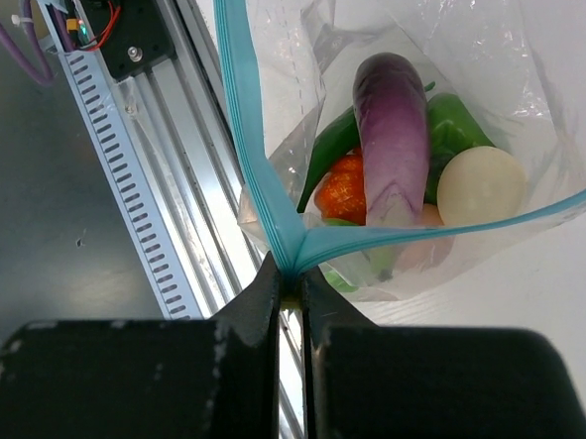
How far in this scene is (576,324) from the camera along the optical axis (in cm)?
33.2

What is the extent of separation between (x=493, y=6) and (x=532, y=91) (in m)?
0.081

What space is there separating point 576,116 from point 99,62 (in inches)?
17.55

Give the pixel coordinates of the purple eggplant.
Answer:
(394,135)

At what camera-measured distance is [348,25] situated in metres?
0.348

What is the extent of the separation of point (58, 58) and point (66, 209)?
0.156 meters

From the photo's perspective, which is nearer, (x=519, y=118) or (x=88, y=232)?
(x=519, y=118)

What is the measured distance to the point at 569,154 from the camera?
0.326 metres

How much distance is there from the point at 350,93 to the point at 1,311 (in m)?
0.440

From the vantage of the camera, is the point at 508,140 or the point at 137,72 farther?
the point at 137,72

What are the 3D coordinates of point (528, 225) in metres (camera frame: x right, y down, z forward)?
(0.205, 0.005, 0.334)

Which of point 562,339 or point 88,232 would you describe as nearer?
point 562,339

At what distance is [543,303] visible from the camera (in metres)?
0.336

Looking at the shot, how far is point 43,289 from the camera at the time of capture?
0.416 m

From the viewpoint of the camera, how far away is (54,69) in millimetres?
399

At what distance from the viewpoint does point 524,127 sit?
0.331 metres

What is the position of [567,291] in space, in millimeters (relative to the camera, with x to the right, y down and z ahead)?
(238, 63, 332)

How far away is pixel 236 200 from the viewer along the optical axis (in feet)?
1.242
